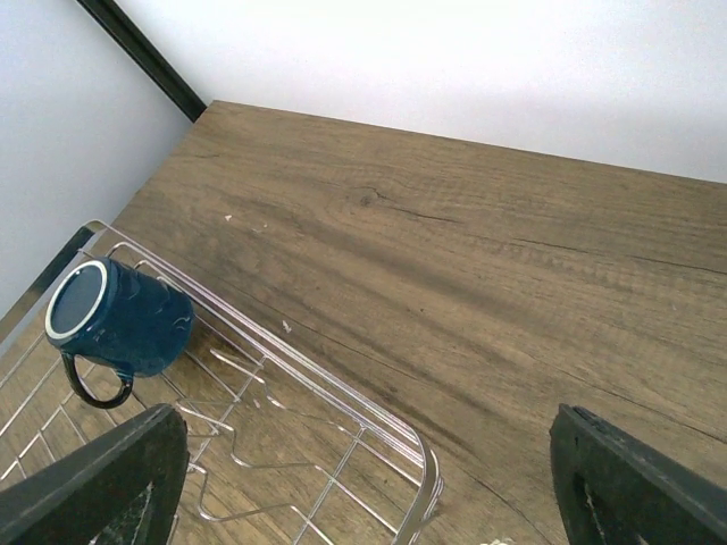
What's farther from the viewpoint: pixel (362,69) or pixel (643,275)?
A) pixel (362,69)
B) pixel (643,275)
A) pixel (362,69)
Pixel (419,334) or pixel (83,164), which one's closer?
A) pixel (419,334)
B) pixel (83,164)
A) pixel (419,334)
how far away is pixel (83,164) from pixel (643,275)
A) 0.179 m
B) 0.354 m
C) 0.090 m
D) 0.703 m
D) 0.703 m
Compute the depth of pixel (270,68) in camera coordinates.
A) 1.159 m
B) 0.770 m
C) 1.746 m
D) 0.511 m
D) 0.511 m
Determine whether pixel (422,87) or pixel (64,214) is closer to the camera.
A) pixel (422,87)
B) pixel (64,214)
A) pixel (422,87)
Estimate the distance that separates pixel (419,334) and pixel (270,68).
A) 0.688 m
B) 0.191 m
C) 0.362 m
C) 0.362 m
